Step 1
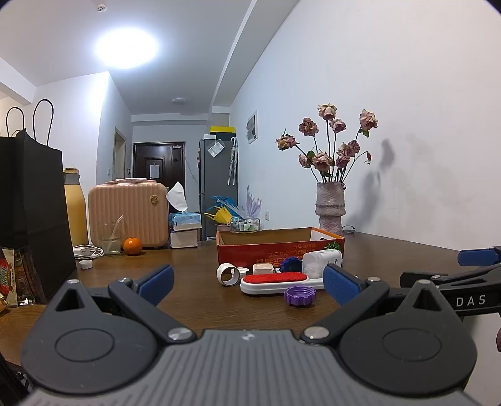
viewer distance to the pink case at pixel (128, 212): 735 millimetres
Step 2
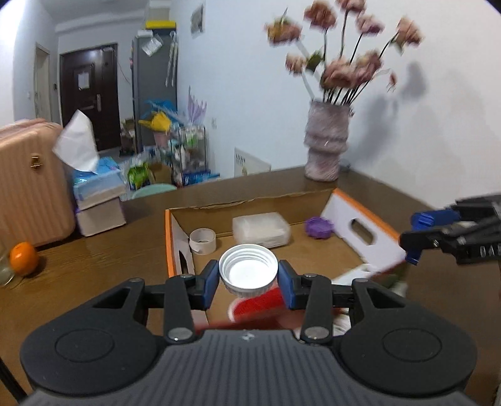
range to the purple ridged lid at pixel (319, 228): 418 millimetres
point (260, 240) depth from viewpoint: 366 millimetres
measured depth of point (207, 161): 2118 millimetres
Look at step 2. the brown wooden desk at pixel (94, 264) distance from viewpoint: 328 millimetres
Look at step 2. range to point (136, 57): 2126 millimetres
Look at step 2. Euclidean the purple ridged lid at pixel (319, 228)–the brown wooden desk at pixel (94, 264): 410 millimetres
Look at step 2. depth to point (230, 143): 1662 millimetres
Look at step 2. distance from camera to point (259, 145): 1361 millimetres
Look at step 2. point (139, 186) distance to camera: 2299 millimetres
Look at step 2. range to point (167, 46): 2253 millimetres
